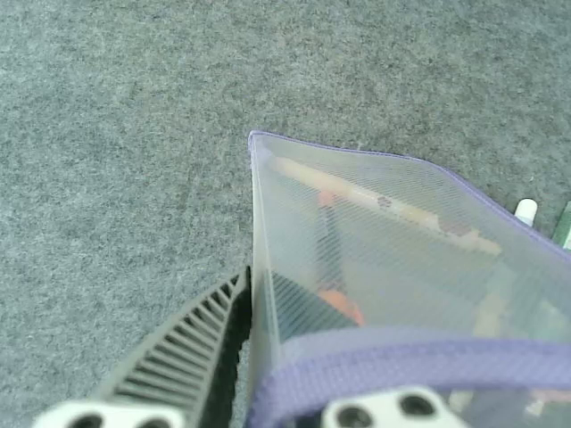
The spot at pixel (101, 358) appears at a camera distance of 0.221m.
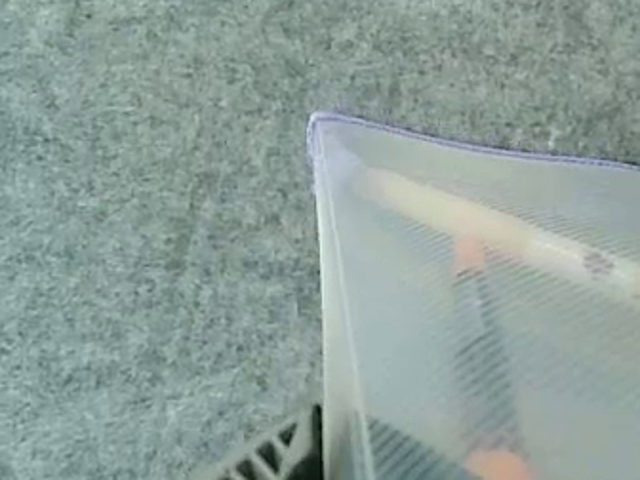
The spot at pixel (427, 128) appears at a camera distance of 0.244m.
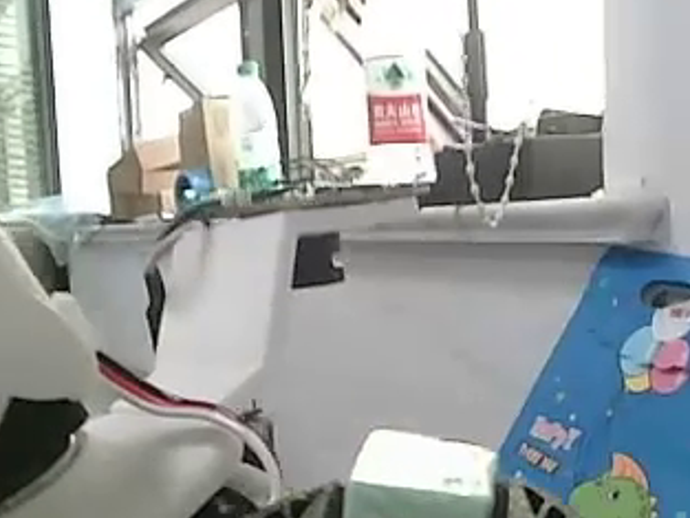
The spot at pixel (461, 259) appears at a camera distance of 0.838m.
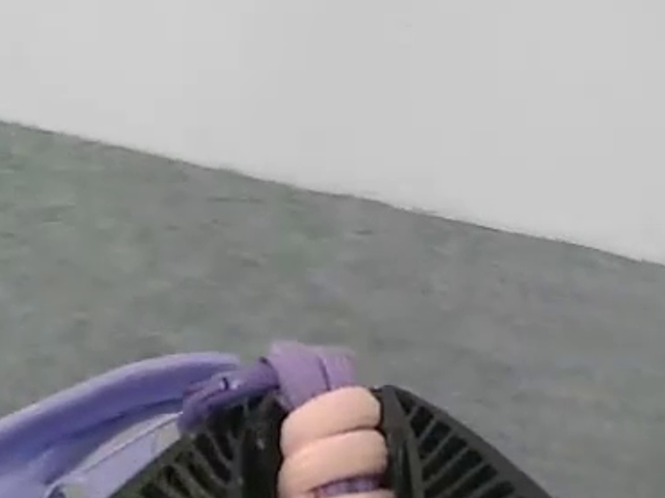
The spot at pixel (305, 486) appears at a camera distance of 0.115m.
